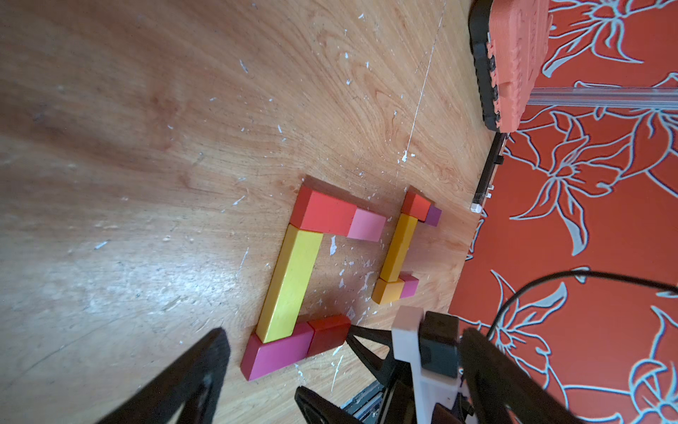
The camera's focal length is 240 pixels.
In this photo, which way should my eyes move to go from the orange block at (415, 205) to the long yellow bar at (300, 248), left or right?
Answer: left
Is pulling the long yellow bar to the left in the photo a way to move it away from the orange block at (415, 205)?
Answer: yes
